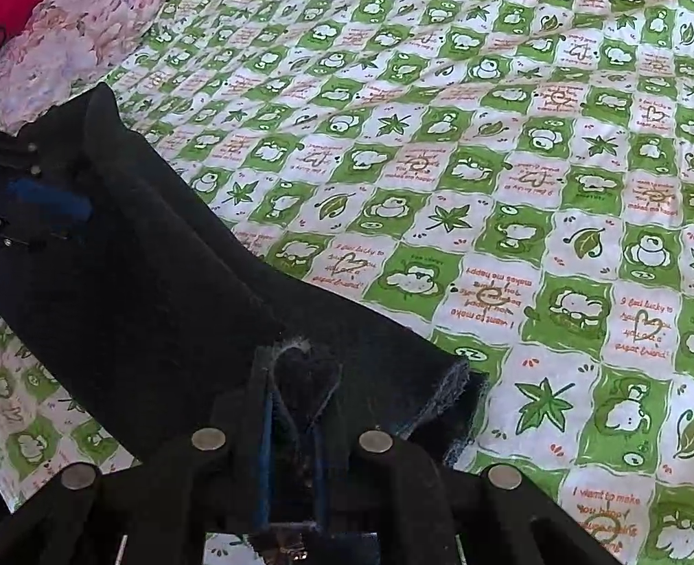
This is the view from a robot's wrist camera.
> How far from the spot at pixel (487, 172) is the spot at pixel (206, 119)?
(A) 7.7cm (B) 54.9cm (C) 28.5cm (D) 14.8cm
(C) 28.5cm
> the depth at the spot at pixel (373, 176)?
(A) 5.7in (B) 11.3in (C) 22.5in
(B) 11.3in
